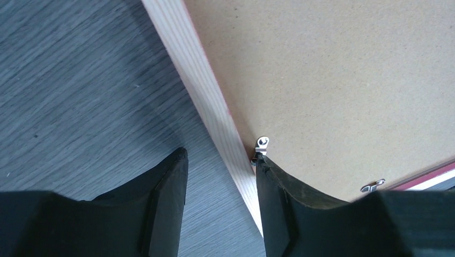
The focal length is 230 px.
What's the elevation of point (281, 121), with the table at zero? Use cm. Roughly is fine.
0
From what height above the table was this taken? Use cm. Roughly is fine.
12
